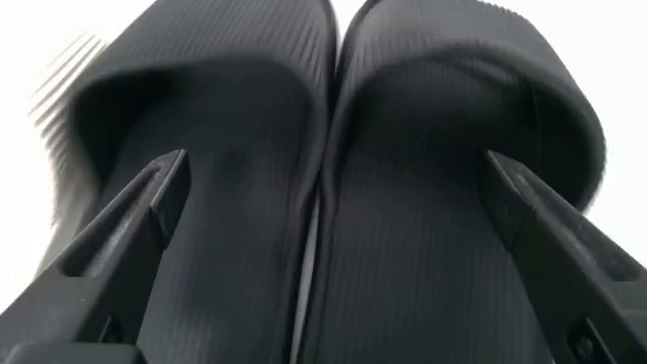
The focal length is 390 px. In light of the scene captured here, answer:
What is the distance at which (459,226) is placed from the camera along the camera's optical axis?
0.471 feet

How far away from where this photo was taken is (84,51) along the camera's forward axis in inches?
7.16

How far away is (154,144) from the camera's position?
6.07 inches

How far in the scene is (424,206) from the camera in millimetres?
145

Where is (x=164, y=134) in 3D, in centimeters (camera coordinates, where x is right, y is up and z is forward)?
(-6.5, 1.9, 15.5)

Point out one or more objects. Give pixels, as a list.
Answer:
- black slippers [324,206]

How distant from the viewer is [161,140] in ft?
0.51

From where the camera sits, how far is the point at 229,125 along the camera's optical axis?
155mm

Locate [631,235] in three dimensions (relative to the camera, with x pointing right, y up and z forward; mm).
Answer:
(151, -26, 192)

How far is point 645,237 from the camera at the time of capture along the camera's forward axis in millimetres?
193

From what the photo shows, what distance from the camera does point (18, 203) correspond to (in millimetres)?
157
